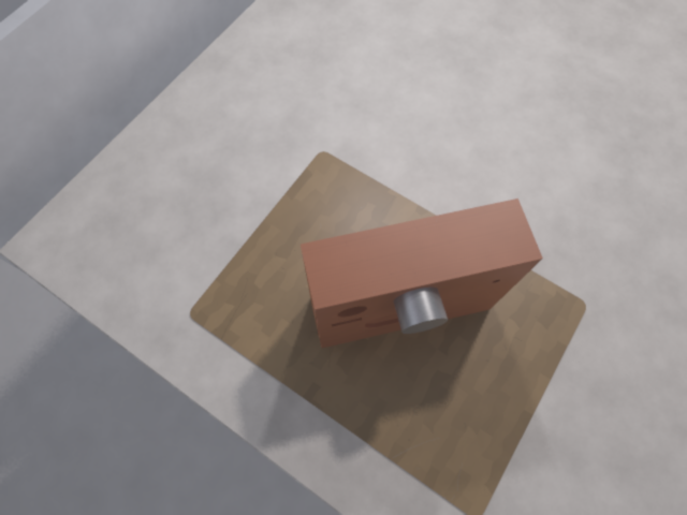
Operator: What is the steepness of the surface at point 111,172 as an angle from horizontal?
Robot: 0°
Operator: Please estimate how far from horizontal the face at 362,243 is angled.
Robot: 0°
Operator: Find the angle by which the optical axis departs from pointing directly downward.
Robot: 22°
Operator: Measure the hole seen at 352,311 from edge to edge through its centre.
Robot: 28 millimetres
